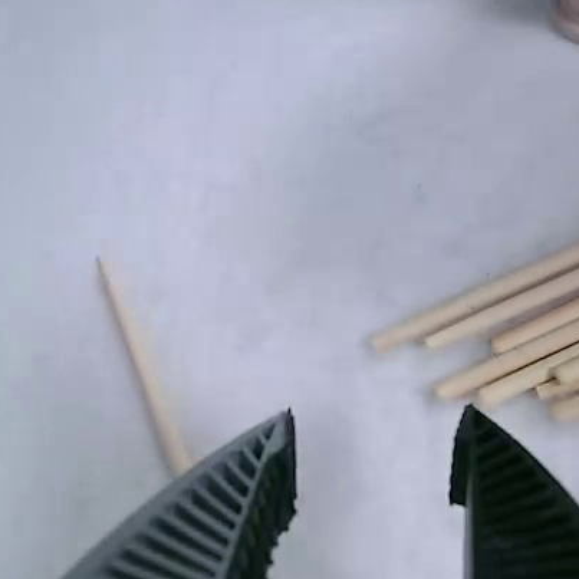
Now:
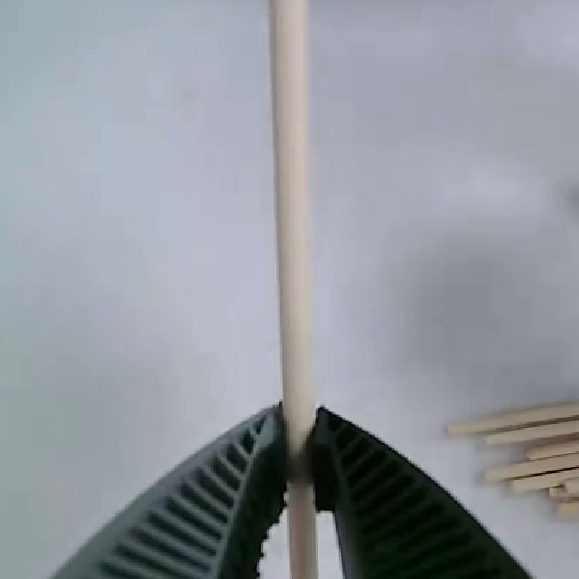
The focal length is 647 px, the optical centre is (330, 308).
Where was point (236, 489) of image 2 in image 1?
on the gripper
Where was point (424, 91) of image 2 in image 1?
out of view
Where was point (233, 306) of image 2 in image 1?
[63, 266]
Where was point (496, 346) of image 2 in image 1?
[419, 217]
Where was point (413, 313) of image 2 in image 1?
[299, 207]
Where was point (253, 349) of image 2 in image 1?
[96, 313]
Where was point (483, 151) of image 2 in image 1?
out of view
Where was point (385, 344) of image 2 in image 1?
[270, 256]
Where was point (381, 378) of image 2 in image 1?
[271, 302]
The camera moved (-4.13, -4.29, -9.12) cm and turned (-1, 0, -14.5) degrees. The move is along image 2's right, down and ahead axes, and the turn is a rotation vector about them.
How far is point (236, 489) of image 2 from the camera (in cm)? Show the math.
In image 1: it moves with the camera, so can't triangulate
Estimated depth: about 10.7 cm
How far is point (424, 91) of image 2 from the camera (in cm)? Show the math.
In image 1: out of view, so can't triangulate
Estimated depth: about 37.1 cm
